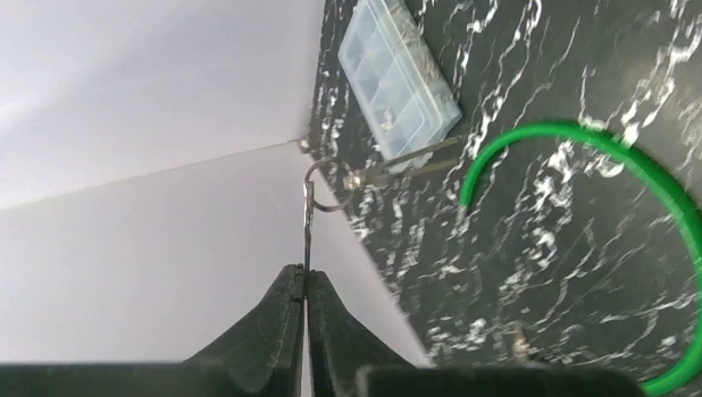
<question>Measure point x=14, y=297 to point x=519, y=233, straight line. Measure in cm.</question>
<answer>80.5</answer>
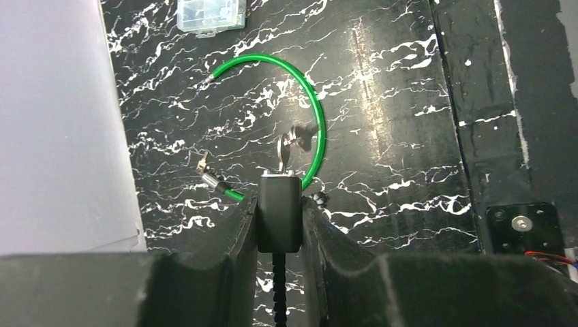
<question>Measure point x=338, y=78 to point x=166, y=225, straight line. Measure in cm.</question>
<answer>50.6</answer>
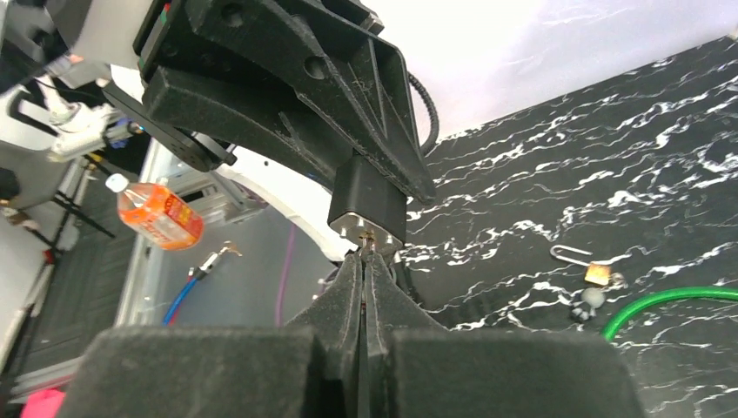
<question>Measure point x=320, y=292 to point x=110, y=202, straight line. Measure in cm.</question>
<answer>227.2</answer>
